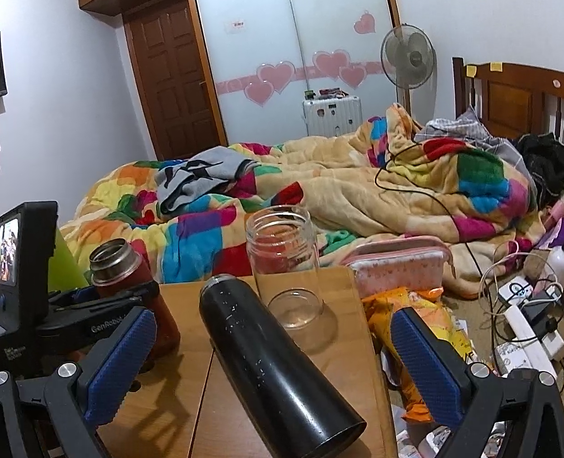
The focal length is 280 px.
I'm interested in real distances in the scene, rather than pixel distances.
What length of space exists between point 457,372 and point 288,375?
0.441 feet

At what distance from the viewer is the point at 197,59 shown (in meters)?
2.309

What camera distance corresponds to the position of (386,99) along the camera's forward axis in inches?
77.52

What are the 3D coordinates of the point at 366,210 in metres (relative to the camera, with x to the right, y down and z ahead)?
(0.190, -0.041, 0.608)

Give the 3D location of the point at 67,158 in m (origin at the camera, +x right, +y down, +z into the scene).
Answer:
(-1.522, -0.517, 1.516)

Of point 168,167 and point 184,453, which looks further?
point 168,167

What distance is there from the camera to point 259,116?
2.093 m

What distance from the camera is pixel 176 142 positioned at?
274.5 centimetres

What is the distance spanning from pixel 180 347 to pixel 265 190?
57.4 centimetres

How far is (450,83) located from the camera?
1.321 metres

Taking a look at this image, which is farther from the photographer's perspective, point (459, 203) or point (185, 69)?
point (185, 69)

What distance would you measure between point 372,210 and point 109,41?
2982 mm

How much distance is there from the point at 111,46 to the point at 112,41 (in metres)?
0.078

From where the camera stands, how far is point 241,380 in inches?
7.43

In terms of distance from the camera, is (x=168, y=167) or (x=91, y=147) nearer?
(x=168, y=167)

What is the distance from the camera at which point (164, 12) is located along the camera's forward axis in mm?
2007

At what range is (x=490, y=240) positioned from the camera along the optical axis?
1.723 ft
